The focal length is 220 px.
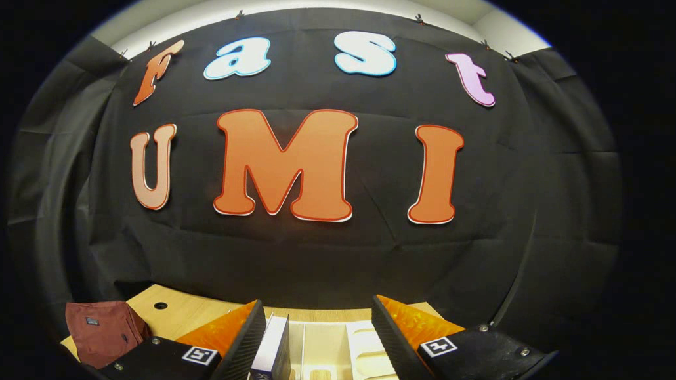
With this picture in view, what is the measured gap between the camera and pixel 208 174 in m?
0.47

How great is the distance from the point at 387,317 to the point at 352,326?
271 mm

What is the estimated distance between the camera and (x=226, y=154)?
45.7cm

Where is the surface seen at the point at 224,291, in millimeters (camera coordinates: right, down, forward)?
(-356, 368, 530)

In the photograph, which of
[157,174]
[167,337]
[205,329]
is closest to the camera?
[205,329]

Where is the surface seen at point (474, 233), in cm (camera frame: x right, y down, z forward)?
(40.6, 13.0, 51.5)

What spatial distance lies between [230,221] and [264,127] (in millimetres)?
282

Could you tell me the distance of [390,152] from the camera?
468 mm

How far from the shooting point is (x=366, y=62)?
0.47 meters

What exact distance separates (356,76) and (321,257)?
53.2 cm

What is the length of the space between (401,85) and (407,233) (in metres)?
0.43

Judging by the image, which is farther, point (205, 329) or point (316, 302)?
point (316, 302)

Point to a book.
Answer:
[275,360]

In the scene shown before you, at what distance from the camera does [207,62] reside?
0.47 meters

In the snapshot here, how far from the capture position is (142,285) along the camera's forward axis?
478 mm

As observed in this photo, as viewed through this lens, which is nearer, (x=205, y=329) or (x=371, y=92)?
(x=205, y=329)

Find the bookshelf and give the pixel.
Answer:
[340,373]

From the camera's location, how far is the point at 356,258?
508 millimetres

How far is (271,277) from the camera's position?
0.52m
